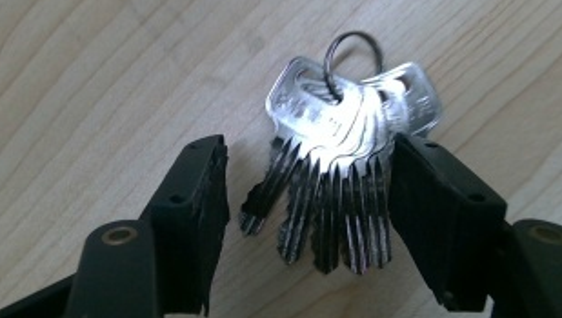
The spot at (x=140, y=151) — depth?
117 mm.
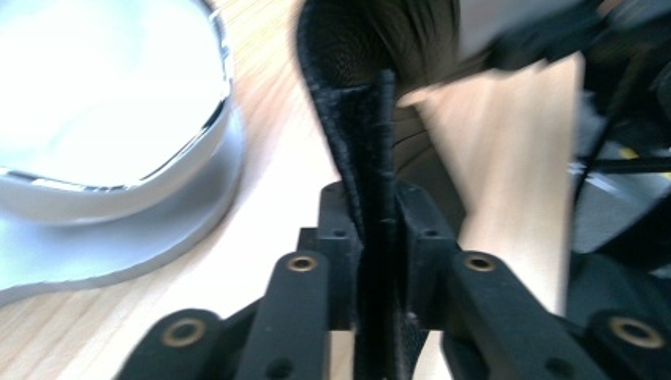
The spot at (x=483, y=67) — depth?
153 mm.
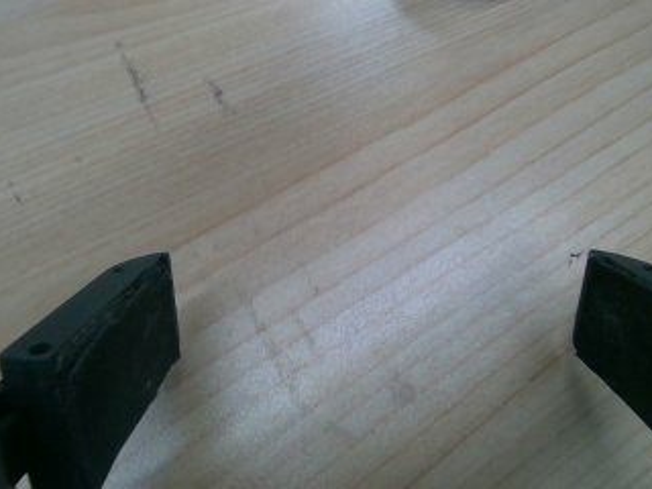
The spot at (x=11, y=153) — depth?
128 mm.
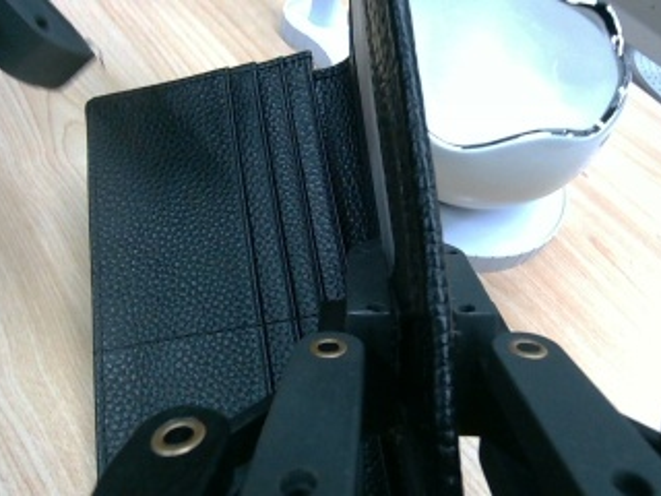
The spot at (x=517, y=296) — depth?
240 mm.
